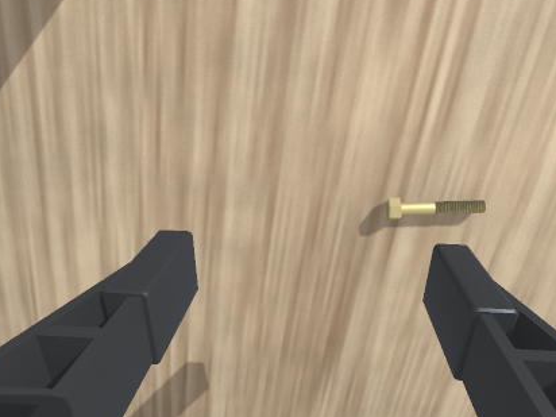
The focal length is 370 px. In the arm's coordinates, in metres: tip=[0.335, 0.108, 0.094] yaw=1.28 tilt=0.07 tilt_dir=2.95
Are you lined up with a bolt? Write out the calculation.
Bolt: pixel (432, 208)
Spot straight below the gripper: (316, 194)
Gap right in the image ≈ 0.054 m
Gap up in the image ≈ -0.002 m
Image right, in the arm's axes = (cos(yaw), sin(yaw)) = (cos(1.28), sin(1.28)) = (0.287, 0.958)
Image up, in the arm's axes = (-sin(yaw), cos(yaw)) = (-0.958, 0.287)
Move = gap right × image right + gap up × image up = 0.054 × (0.287, 0.958) + (-0.002) × (-0.958, 0.287) = (0.017, 0.051) m
Goal = tip + move = (0.335, 0.108) + (0.017, 0.051) = (0.352, 0.159) m
Length of the move = √(0.017² + 0.051²) = 0.054 m
Lined up (within 0.02 m)? 0.054 ≥ 0.02, so no
